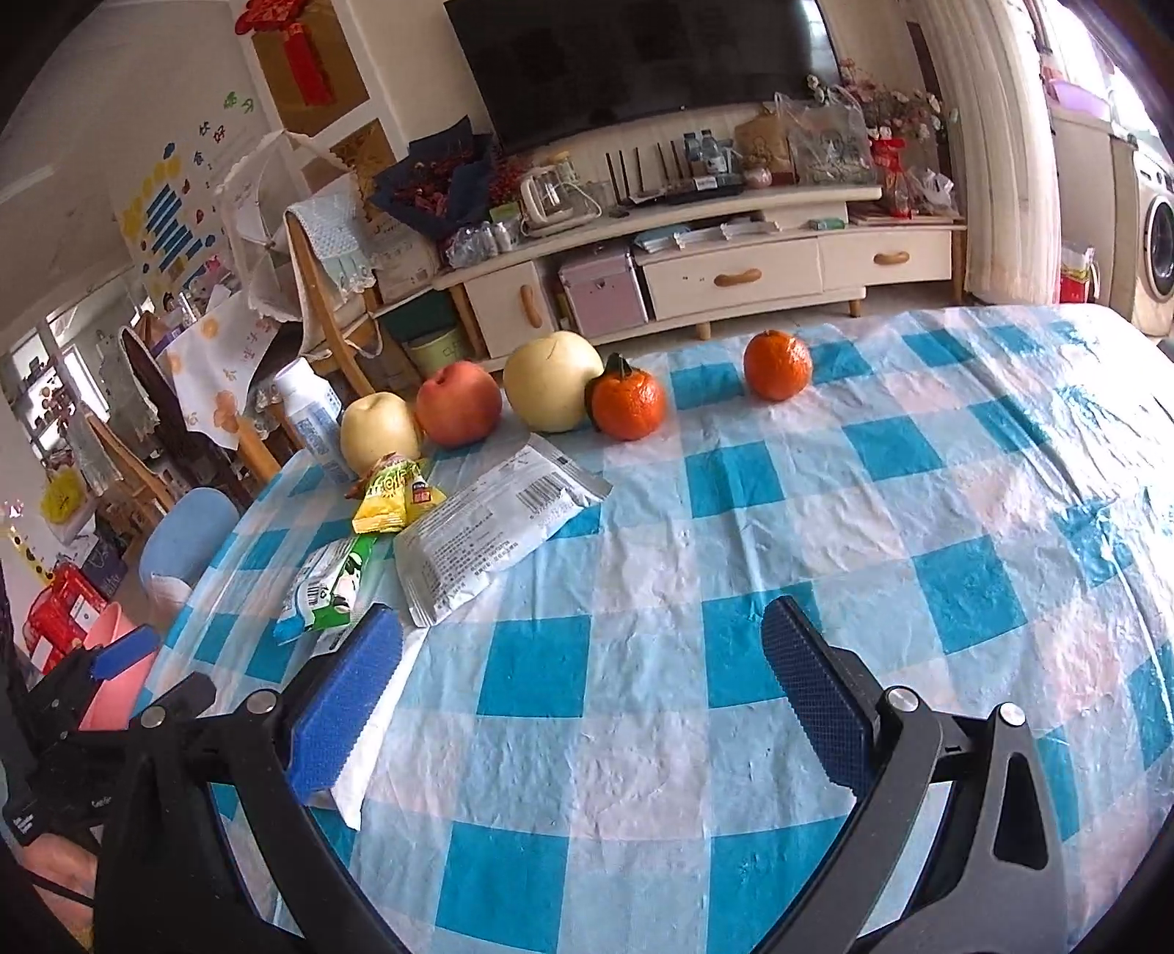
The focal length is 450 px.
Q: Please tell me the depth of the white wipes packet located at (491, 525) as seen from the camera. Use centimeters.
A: Its depth is about 27 cm.
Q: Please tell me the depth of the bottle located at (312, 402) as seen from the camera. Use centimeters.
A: Its depth is about 36 cm.
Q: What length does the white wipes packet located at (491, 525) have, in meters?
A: 0.14 m.
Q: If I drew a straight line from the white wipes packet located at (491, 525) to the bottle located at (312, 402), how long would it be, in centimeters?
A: Close to 24 cm.
